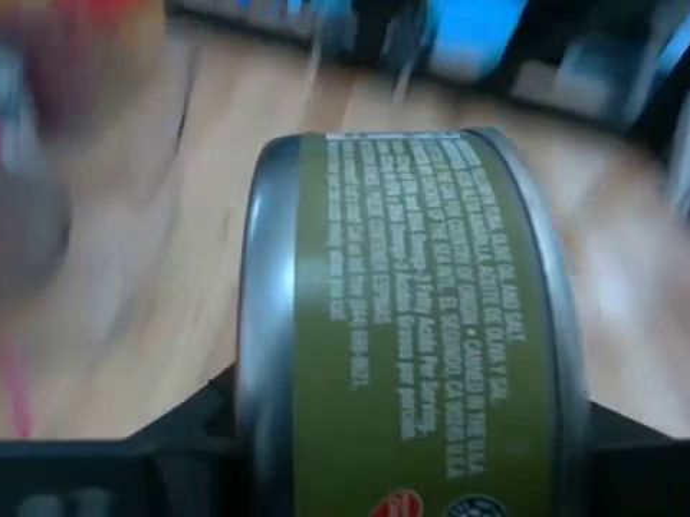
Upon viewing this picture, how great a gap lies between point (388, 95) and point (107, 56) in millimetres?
272

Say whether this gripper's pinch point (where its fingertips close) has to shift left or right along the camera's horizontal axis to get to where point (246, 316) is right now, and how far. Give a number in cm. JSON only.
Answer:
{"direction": "left", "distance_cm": 1.9}

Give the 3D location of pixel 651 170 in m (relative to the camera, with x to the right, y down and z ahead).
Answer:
(0.329, -0.095, 0.510)

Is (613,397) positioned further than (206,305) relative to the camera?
Yes

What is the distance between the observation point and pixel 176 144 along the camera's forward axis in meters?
0.351

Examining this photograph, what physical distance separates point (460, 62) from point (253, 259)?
0.560 m

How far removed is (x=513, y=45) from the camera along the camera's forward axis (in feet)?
1.777

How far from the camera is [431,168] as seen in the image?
0.256 ft

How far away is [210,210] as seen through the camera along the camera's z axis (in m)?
0.307

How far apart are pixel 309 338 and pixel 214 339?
0.191m

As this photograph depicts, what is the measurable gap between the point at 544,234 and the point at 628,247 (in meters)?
0.382

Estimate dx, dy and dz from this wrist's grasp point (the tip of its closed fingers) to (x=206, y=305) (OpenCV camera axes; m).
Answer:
(-0.082, 0.005, 0.143)

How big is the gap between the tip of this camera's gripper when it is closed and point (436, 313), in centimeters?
4.9

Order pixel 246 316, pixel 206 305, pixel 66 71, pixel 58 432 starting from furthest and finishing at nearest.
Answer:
pixel 66 71, pixel 206 305, pixel 58 432, pixel 246 316

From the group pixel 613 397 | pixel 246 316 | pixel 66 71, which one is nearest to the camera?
pixel 246 316

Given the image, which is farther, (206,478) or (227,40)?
(227,40)

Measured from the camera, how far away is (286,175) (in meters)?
0.075

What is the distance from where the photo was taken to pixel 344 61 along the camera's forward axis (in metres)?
0.534

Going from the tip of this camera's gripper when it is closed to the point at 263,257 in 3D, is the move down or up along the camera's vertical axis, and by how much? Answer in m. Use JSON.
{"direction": "up", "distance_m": 0.020}

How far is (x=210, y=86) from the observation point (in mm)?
426

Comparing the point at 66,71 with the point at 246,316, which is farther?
the point at 66,71

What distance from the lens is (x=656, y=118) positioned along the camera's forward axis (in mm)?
562

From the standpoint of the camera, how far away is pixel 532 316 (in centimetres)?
6.3

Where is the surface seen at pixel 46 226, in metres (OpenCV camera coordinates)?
(-0.175, -0.019, 0.264)

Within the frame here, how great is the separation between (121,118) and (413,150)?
34.6 centimetres

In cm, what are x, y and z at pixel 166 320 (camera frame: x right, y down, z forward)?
(-9.4, 3.3, 23.9)

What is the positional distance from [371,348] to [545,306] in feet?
0.080
